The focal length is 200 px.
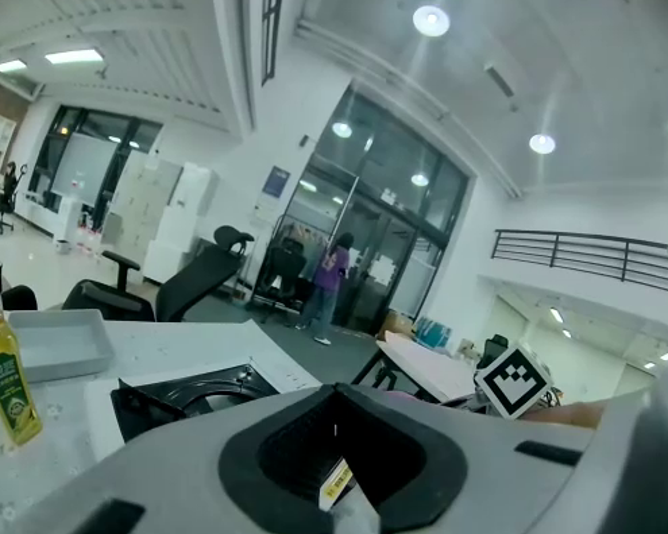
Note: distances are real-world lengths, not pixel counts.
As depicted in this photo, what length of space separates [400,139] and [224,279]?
4474 mm

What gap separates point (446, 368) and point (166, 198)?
348.5cm

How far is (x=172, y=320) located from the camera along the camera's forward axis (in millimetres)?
793

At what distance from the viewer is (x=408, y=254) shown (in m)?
4.181

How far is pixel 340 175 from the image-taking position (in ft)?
11.558

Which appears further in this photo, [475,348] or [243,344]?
[475,348]

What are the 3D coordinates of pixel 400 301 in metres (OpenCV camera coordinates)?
(1.441, 0.736, 4.280)

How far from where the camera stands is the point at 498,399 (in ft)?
0.509

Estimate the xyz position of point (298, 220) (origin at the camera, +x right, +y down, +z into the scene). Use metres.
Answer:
(-0.581, -0.784, 3.363)

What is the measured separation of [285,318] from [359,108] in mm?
4163

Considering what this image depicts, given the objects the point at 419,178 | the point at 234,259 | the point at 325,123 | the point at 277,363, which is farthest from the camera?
the point at 419,178

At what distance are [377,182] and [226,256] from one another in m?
3.477

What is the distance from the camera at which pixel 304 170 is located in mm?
3136

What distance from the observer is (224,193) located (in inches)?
109.60

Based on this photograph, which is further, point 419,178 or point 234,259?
point 419,178

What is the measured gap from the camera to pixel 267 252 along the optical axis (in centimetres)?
305.1

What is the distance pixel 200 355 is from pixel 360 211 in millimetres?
3693

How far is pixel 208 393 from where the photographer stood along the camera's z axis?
0.204 metres

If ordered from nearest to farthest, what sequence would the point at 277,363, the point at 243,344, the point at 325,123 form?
the point at 277,363
the point at 243,344
the point at 325,123

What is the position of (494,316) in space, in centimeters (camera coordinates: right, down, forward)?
(440.1, 126.6, 466.2)

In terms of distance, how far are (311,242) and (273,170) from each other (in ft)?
4.260

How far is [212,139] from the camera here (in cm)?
262.2

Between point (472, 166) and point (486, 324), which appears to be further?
point (486, 324)
